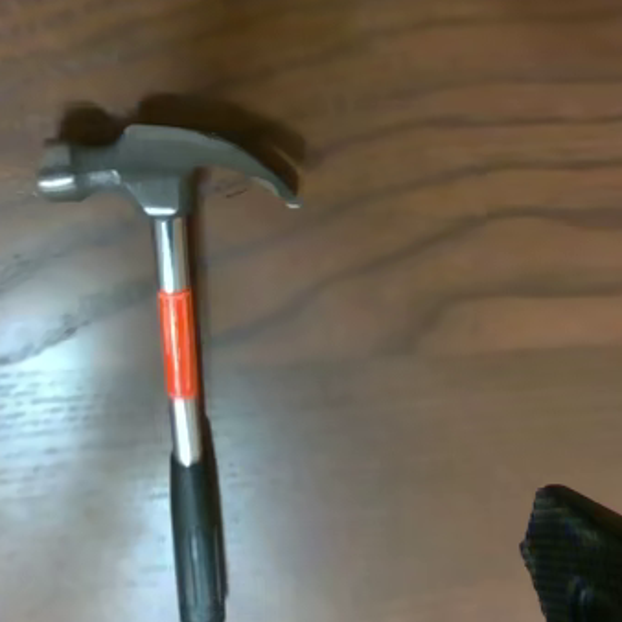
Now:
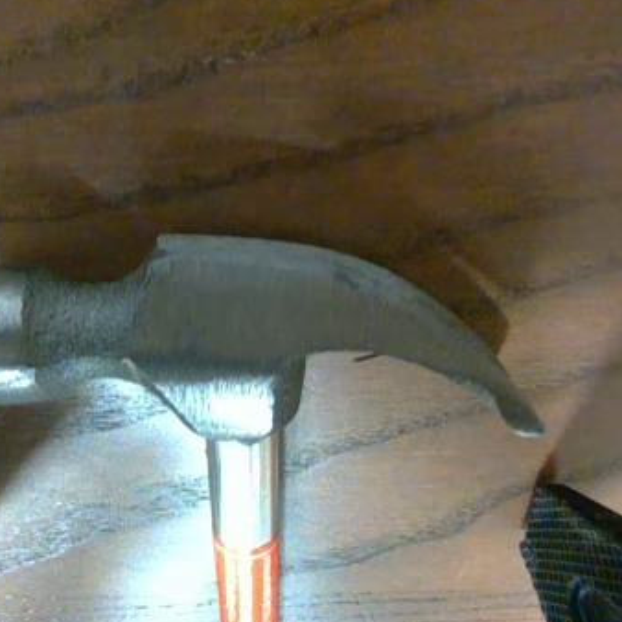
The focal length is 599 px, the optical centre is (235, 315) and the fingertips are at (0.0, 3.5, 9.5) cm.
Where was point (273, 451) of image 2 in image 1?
[182, 232]
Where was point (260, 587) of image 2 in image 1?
[181, 320]
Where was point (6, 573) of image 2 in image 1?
[43, 352]
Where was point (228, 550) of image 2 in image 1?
[164, 294]
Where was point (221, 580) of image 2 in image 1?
[161, 319]
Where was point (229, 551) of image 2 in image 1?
[164, 295]
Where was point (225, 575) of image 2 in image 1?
[163, 314]
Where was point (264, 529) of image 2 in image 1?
[182, 280]
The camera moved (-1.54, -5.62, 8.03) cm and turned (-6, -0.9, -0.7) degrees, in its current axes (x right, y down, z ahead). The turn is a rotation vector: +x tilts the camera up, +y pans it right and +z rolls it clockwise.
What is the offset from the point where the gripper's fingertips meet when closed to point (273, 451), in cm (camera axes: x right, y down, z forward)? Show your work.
In image 1: (182, 232)
Lens distortion: small
With the camera's turn undone = (182, 232) rotated by (6, 0.9, 0.7) degrees = (192, 166)
Shift in y = 166 - 451 = -285 px
Pixels from centre = 166 - 315 = -149 px
Depth = (focal length * move down - pixels from centre * move ahead) / shift = (599 * (-5.62) - (-149) * 8.03) / (-285) = (-3366.38 - (-1196.47)) / (-285) = -2169.91 / (-285) = 7.6 cm
Right of the camera = (x - centre x) * depth / focal length = (273 - 235) * 7.6 / 599 = 0.5 cm
Down from the camera = (y - centre y) * depth / focal length = (451 - 315) * 7.6 / 599 = 1.7 cm
Offset = (right, down, depth) - fingertips = (0.5, 1.7, 7.6) - (0.0, 3.5, 9.5) = (0.5, -1.8, -1.9) cm
Between the fingers? no
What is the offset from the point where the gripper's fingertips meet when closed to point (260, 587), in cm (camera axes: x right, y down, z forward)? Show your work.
In image 1: (181, 320)
Lens distortion: small
With the camera's turn undone = (181, 320) rotated by (6, 0.9, 0.7) degrees = (191, 257)
Shift in y = 257 - 587 = -330 px
Pixels from centre = 257 - 315 = -58 px
Depth = (focal length * move down - pixels from centre * move ahead) / shift = (599 * (-5.62) - (-58) * 8.03) / (-330) = (-3366.38 - (-465.74)) / (-330) = -2900.64 / (-330) = 8.8 cm
Right of the camera = (x - centre x) * depth / focal length = (260 - 235) * 8.8 / 599 = 0.4 cm
Down from the camera = (y - centre y) * depth / focal length = (587 - 315) * 8.8 / 599 = 4.0 cm
Offset = (right, down, depth) - fingertips = (0.4, 4.0, 8.8) - (0.0, 3.5, 9.5) = (0.4, 0.5, -0.7) cm
Between the fingers? yes
